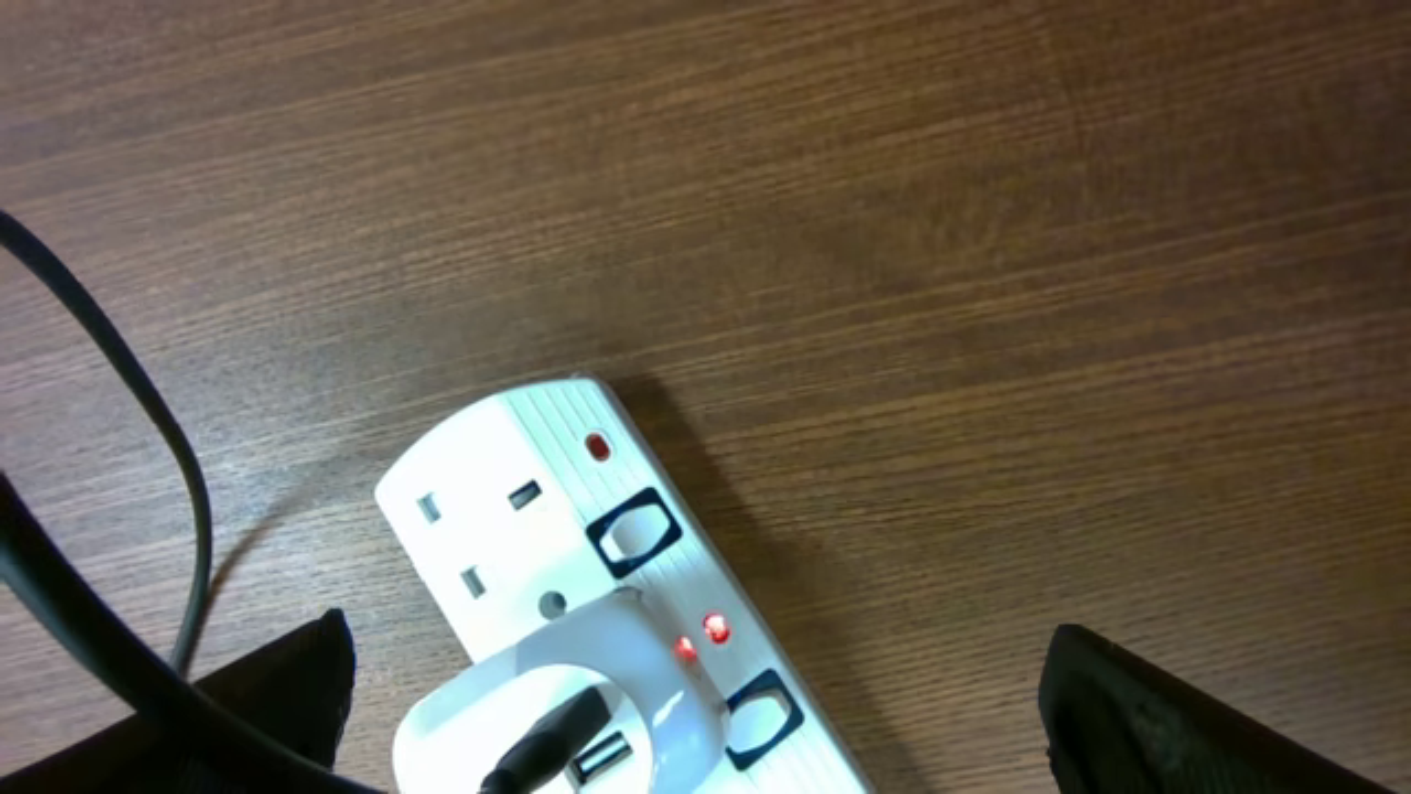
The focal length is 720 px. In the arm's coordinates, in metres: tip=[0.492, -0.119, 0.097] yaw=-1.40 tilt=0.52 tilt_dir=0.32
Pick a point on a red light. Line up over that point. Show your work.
Red light: at (717, 627)
Where the gripper would land: (728, 562)
Offset right in the image ≈ -0.003 m
Offset up in the image ≈ -0.015 m
Image right, in the arm's axes = (cos(yaw), sin(yaw)) = (cos(-1.40), sin(-1.40)) = (0.170, -0.985)
Image up, in the arm's axes = (-sin(yaw), cos(yaw)) = (0.985, 0.170)
Move = offset right × image right + offset up × image up = -0.003 × (0.170, -0.985) + (-0.015) × (0.985, 0.170) = (-0.015, 0.000) m
New position = tip + move = (0.492, -0.119) + (-0.015, 0.000) = (0.477, -0.119) m
Distance to move = √((-0.015)² + 0.000²) = 0.015 m
Lined up already (within 0.02 m)? 0.015 < 0.02, so yes
